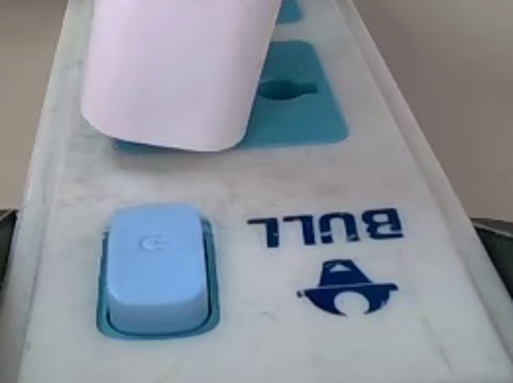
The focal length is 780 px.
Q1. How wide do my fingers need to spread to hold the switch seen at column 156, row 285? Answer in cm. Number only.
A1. 1.1

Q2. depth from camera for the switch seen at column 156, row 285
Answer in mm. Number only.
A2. 79

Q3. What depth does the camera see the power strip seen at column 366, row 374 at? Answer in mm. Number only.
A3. 73

